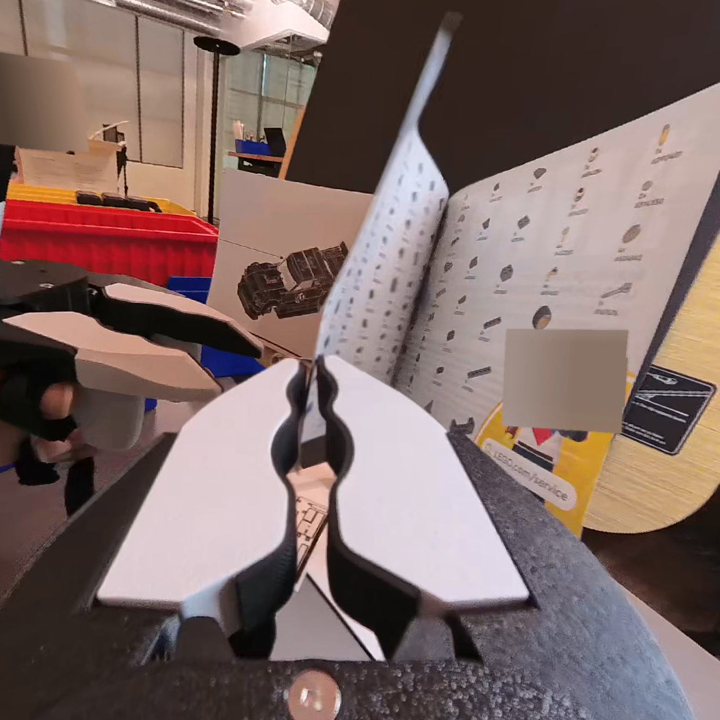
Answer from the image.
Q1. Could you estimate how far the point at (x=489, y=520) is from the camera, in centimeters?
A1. Around 7.7 cm.

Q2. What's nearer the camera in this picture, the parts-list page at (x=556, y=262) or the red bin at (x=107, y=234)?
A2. Pretty sure it's the parts-list page.

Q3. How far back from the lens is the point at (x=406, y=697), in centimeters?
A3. 4.8 cm, roughly.

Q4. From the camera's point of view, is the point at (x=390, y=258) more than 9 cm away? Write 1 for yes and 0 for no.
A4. 1

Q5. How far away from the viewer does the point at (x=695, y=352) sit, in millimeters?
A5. That's 238 mm.

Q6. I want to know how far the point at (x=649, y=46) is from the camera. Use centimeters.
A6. It's 26.0 cm away.

